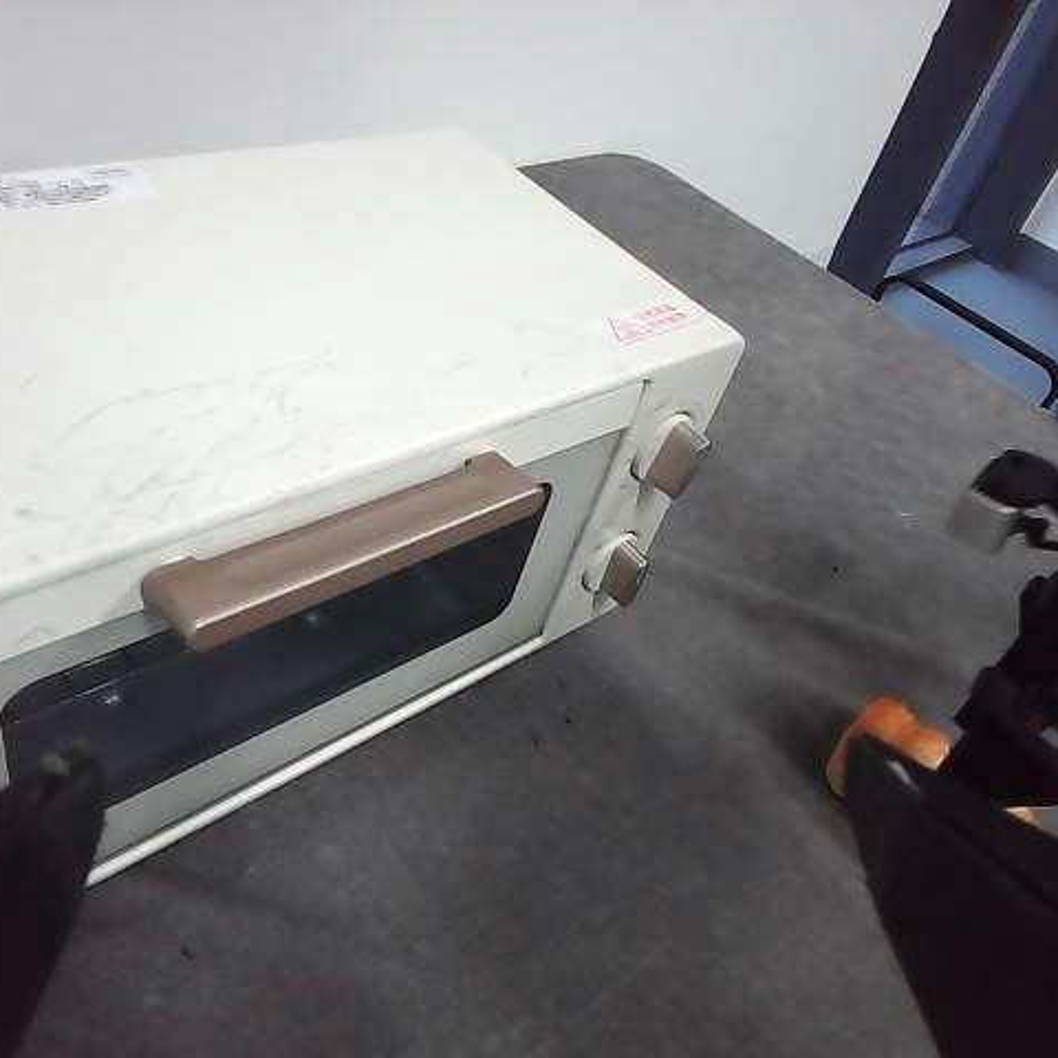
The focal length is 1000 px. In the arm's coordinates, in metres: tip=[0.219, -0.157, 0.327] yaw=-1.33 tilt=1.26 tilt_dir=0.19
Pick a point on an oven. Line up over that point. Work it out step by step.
Oven: at (199, 397)
Where the gripper would land: below the picture
Offset right in the picture ≈ -0.079 m
Offset up in the picture ≈ 0.202 m
Picture right, in the arm's axes = (cos(yaw), sin(yaw)) = (cos(-1.33), sin(-1.33)) = (0.238, -0.971)
Picture up, in the arm's axes = (-sin(yaw), cos(yaw)) = (0.971, 0.238)
Move = offset right · picture right + offset up · picture up = -0.079 · (0.238, -0.971) + 0.202 · (0.971, 0.238) = (0.177, 0.125) m
Goal = tip + move = (0.219, -0.157) + (0.177, 0.125) = (0.396, -0.032) m
Length of the move = √(0.177² + 0.125²) = 0.217 m
Lined up before moving (within 0.02 m)? 0.217 ≥ 0.02, so no
